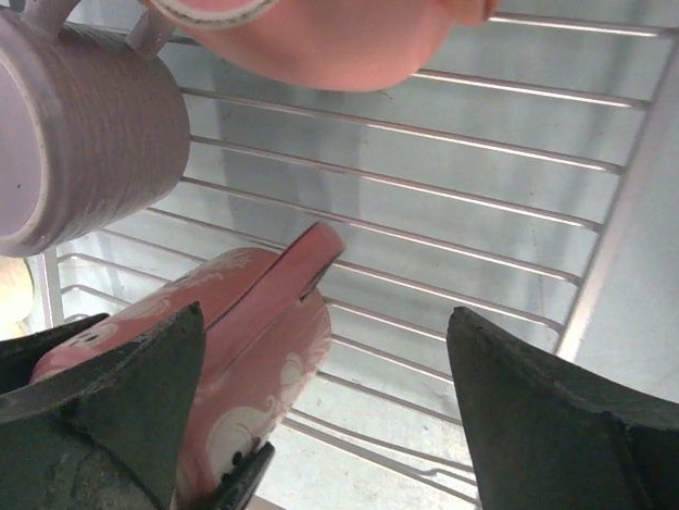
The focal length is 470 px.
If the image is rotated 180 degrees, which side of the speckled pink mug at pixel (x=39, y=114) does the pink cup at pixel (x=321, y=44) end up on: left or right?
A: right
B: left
B
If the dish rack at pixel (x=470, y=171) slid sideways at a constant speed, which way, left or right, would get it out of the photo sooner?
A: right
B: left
A
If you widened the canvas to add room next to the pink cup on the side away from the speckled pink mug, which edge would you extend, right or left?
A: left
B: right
B
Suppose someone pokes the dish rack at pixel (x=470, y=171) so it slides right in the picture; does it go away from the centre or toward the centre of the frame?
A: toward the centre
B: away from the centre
B
